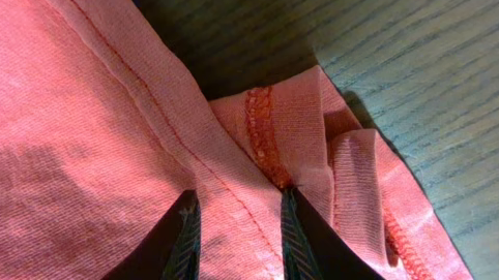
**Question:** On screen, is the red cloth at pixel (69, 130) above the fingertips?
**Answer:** Yes

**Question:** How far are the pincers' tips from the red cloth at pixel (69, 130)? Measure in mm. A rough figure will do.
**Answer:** Around 55 millimetres

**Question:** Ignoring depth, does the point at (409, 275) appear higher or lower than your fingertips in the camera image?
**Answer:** Lower

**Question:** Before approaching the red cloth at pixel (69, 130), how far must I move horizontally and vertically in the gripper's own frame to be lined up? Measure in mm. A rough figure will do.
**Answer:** 49 millimetres left; 20 millimetres up

